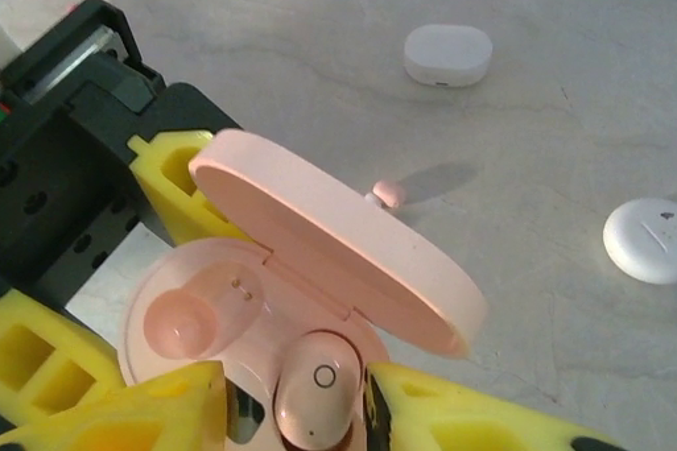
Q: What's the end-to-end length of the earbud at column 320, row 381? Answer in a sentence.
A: Judging from the image, the earbud at column 320, row 381 is about 2.2cm long.
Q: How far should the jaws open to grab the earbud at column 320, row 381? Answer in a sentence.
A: Side to side, the width of the earbud at column 320, row 381 is about 1.5cm.
